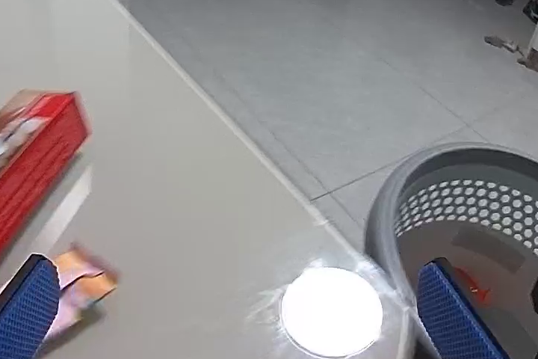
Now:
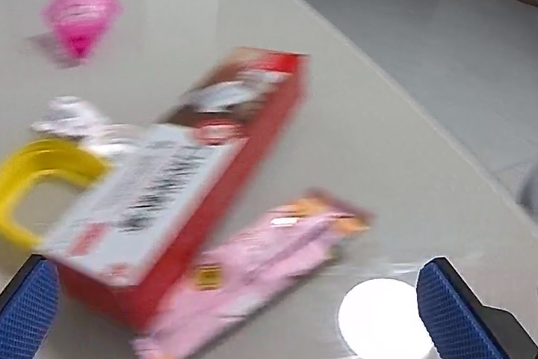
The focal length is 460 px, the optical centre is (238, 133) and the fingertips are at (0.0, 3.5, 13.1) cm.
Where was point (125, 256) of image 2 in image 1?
out of view
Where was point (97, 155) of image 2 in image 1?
out of view
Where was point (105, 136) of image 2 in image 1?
out of view
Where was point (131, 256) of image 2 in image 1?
out of view
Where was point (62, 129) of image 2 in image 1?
out of view
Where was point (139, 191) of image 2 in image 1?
out of view
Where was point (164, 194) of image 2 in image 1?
out of view
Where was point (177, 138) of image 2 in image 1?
out of view
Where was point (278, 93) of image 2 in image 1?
[33, 144]
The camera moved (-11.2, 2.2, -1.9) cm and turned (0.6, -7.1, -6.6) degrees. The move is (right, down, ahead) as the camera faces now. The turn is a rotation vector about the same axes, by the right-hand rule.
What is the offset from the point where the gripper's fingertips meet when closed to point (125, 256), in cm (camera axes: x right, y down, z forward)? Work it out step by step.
In image 1: out of view, so can't triangulate
Depth by eye: about 18.1 cm
Right of the camera: about -4.6 cm
Down from the camera: about 5.1 cm
From the fingertips = (right, down, depth) - fingertips = (-4.6, 5.1, 18.1) - (0.0, 3.5, 13.1) = (-4.6, 1.6, 5.0) cm
Between the fingers? no
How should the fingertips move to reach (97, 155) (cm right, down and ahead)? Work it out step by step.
In image 1: out of view, so can't triangulate
Depth by eye: about 26.2 cm
Right of the camera: about -8.3 cm
Down from the camera: about 1.3 cm
From the fingertips = (right, down, depth) - fingertips = (-8.3, 1.3, 26.2) - (0.0, 3.5, 13.1) = (-8.3, -2.2, 13.1) cm
Between the fingers? no
